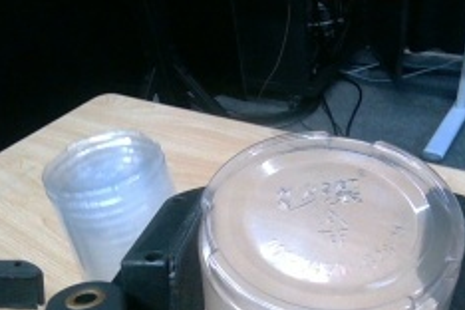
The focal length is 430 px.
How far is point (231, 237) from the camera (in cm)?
8.2
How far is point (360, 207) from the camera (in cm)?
8.6
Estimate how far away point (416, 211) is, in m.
0.084
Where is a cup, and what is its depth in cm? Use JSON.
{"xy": [332, 237], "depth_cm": 8.1}
